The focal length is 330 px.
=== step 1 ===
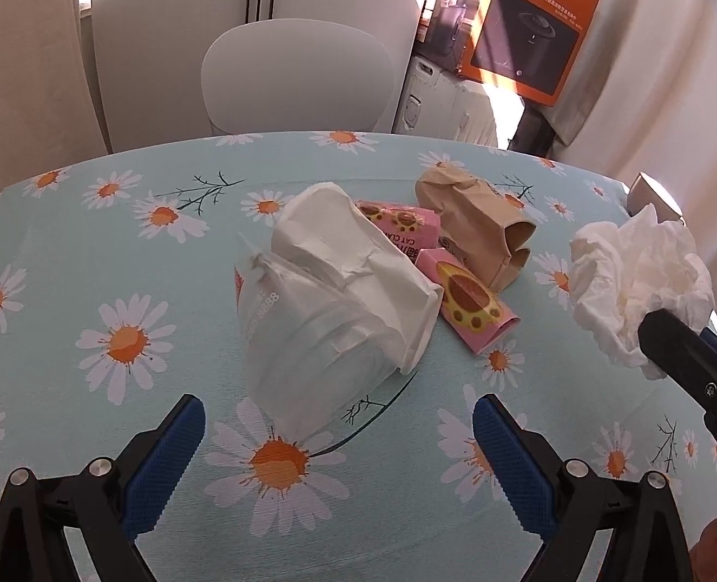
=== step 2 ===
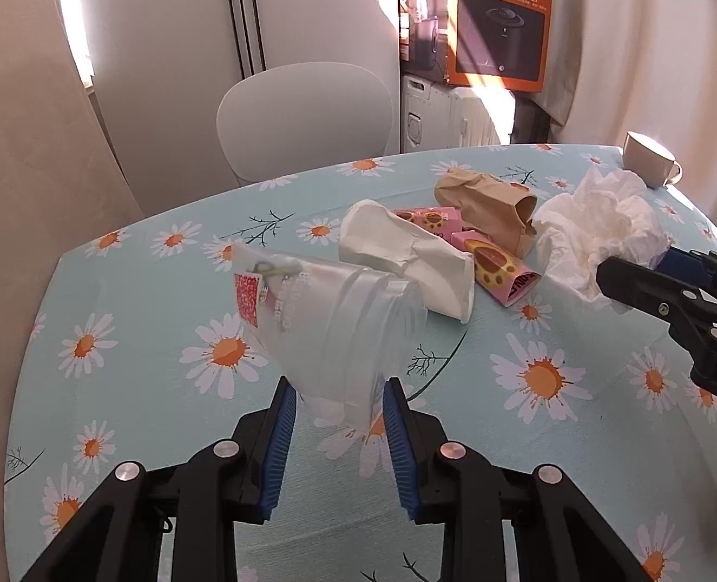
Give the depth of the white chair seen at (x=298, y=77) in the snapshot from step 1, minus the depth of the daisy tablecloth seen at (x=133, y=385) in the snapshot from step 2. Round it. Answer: 39 cm
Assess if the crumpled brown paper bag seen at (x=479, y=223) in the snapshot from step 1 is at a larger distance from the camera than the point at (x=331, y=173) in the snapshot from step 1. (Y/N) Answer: N
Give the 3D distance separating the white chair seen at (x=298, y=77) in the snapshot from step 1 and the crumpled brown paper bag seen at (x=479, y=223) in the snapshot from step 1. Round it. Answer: 57 cm
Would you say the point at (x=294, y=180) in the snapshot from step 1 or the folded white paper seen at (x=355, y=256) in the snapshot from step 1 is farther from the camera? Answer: the point at (x=294, y=180) in the snapshot from step 1
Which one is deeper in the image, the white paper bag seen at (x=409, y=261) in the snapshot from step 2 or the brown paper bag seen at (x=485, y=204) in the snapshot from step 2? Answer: the brown paper bag
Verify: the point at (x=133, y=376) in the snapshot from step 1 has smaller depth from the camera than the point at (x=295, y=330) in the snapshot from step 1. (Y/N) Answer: N
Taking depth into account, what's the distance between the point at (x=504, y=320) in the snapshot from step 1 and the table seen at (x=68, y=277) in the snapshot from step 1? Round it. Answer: 26 cm
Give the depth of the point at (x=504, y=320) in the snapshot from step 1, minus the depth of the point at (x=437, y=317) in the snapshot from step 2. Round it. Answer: -5 cm
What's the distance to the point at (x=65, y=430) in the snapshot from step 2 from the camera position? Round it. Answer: 15 cm
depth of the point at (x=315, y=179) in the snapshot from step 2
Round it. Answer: 34 cm
